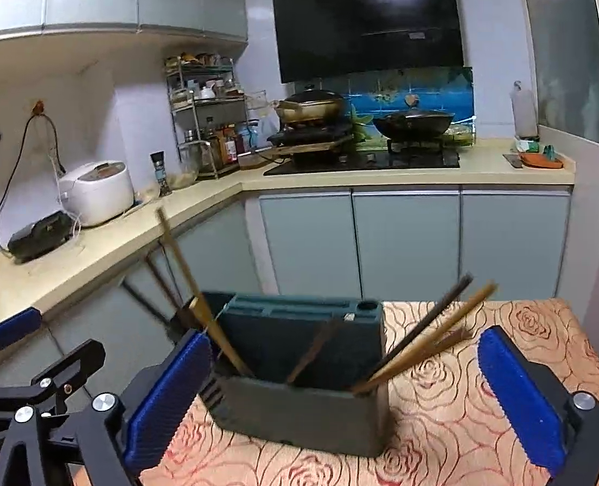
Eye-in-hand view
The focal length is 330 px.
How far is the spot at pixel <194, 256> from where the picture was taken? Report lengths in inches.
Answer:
41.8 inches
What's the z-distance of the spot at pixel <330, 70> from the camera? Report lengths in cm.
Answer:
136.7 centimeters
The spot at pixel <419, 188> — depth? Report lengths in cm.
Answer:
101.1 centimeters
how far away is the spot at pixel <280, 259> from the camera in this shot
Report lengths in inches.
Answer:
53.1 inches
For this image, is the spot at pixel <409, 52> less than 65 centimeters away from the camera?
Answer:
no
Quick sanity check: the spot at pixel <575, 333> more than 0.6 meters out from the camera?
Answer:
no
